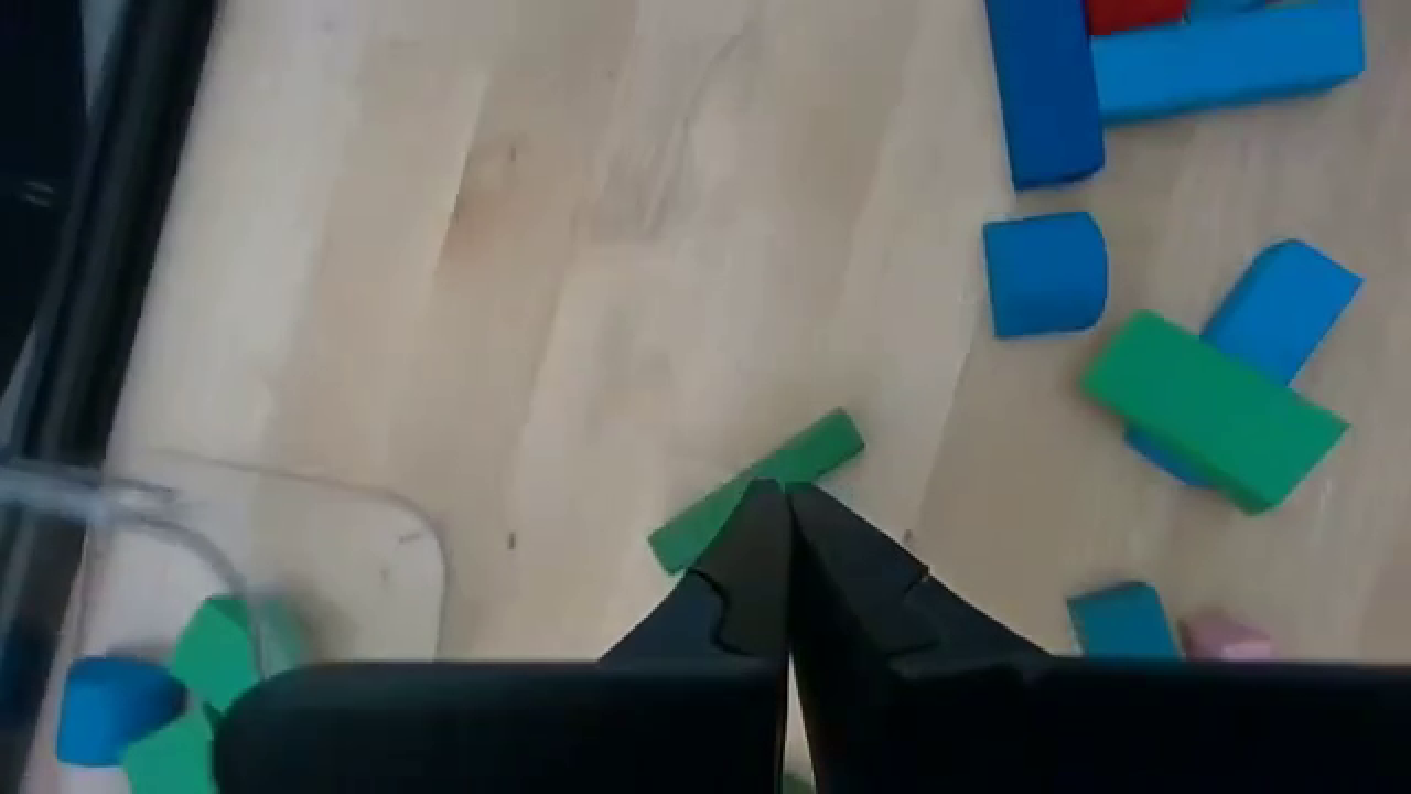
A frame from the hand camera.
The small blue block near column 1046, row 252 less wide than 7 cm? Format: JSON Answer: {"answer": true}
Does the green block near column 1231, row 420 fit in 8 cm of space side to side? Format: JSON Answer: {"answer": true}
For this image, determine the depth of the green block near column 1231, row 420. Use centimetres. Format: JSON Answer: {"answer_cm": 20.0}
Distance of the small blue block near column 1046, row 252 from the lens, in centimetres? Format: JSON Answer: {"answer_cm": 21.9}
